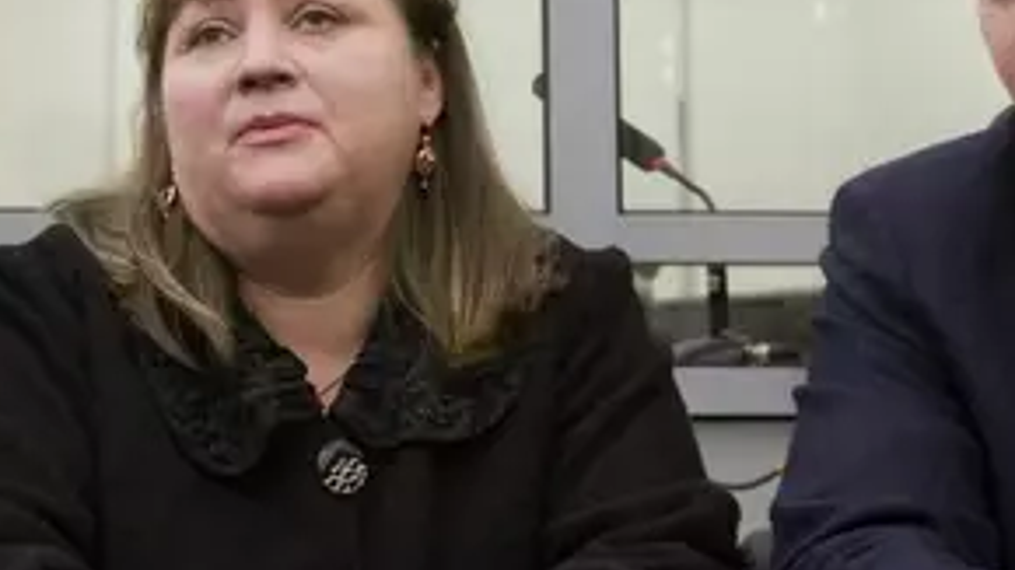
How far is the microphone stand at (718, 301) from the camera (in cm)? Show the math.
Opposite edges: (658, 160), (761, 366)
True span across the view: about 31.1 cm
Apparent span = sqrt((761 - 658)^2 + (366 - 160)^2) = 230 px
Focal length: about 2040 px
Distance from the camera = focal length * true span / apparent span = 2040 * 31.1 / 230 = 275.8 cm
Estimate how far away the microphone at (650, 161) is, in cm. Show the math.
Opposite edges: (541, 71), (730, 335)
True span across the view: about 44.3 cm
Apparent span = sqrt((730 - 541)^2 + (335 - 71)^2) = 325 px
Distance from the camera = focal length * true span / apparent span = 2040 * 44.3 / 325 = 278.1 cm
